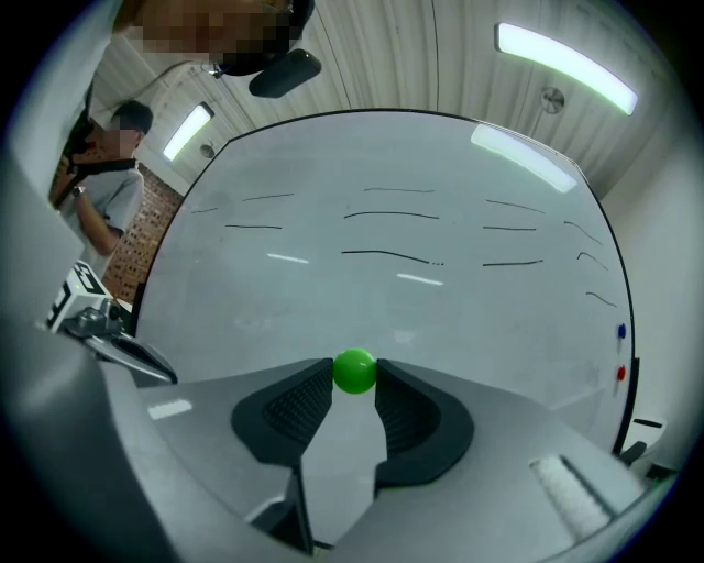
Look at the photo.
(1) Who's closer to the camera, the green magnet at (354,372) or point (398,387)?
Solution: That would be point (398,387).
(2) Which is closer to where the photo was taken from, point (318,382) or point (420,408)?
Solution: Looks like point (420,408).
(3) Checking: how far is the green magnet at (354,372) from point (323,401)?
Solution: Roughly 2.8 cm.
